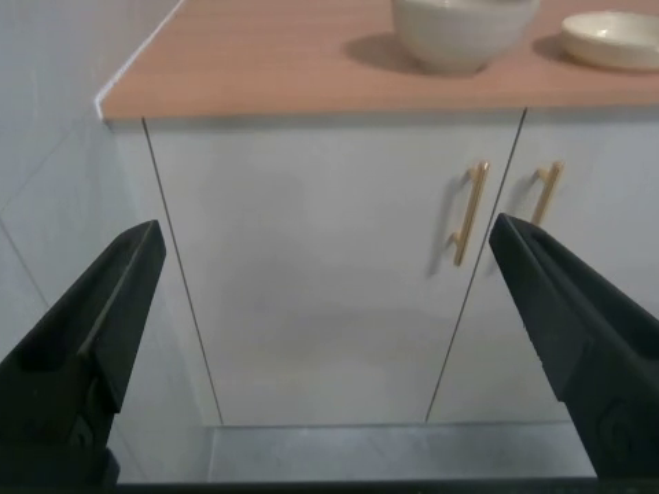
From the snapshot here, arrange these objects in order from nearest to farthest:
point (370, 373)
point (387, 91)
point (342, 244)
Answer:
point (387, 91) < point (342, 244) < point (370, 373)

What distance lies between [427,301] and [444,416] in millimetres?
358

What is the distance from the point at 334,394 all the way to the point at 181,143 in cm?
53.3

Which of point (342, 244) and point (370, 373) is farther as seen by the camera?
point (370, 373)

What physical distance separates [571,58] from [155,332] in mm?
586

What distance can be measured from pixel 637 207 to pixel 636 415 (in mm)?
554

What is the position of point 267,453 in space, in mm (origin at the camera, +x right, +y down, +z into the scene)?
(-127, 417, 884)

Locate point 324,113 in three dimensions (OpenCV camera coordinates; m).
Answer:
(-0.005, -0.125, 0.419)

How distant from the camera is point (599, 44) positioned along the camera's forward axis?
477 mm

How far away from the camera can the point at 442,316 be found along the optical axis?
64.9 centimetres

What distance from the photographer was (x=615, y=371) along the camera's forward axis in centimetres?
8.3

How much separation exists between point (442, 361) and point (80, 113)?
617 millimetres

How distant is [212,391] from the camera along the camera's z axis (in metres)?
0.748

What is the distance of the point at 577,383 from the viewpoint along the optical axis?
9.4 centimetres

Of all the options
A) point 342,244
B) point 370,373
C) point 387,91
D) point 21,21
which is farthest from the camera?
point 370,373

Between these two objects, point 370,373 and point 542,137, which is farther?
point 370,373

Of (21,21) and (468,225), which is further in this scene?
(468,225)

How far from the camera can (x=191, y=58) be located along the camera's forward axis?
0.475m

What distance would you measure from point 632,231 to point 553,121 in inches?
8.30

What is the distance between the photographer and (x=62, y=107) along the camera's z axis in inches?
12.47

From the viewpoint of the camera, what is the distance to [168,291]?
56.9 cm

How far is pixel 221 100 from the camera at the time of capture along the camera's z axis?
39.1 centimetres

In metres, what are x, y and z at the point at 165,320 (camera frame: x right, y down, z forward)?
(-0.223, 0.099, 0.588)
